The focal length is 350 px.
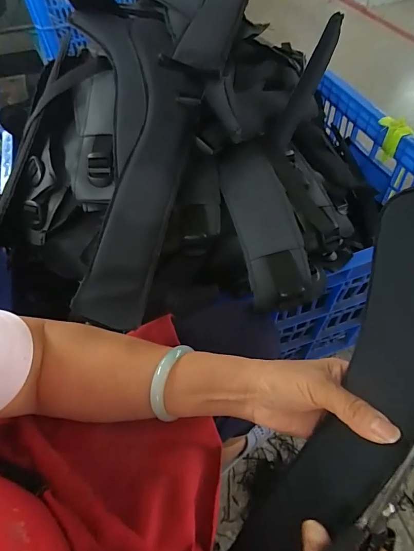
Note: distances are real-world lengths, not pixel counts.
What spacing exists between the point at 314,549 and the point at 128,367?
0.197 m

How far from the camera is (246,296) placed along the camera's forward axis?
442 mm

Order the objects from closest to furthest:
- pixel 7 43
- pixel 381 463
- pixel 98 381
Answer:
1. pixel 381 463
2. pixel 98 381
3. pixel 7 43

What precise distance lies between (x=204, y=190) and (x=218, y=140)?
0.191 feet

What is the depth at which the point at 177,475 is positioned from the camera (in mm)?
365

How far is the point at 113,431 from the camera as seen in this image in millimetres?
339

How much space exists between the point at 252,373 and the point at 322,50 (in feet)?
1.270

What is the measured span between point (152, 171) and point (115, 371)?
0.733 feet

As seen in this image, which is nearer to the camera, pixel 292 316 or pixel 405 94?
pixel 292 316

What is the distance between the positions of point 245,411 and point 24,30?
1.972m

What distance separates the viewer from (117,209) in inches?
14.95

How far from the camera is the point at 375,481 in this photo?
0.249 meters

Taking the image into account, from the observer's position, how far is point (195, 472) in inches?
15.04

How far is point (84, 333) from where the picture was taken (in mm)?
348

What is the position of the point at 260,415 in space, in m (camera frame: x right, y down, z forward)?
(0.046, 0.120, 0.303)

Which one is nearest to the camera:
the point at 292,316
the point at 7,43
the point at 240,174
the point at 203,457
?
the point at 203,457

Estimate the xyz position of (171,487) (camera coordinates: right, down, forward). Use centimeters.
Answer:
(-3.6, 21.6, 36.0)

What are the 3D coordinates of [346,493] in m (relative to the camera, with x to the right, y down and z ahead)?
(0.103, 0.160, 0.260)

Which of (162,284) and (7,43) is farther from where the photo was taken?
(7,43)

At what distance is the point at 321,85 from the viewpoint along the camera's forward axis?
892mm

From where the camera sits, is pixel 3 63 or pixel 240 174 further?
pixel 3 63

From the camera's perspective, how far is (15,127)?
0.771m

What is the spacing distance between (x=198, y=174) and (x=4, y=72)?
1.912 meters
